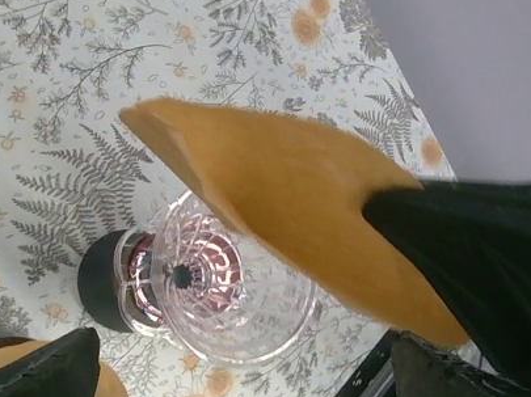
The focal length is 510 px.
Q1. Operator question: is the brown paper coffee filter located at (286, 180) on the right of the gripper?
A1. yep

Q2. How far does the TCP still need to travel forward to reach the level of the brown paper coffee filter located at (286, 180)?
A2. about 4.4 centimetres

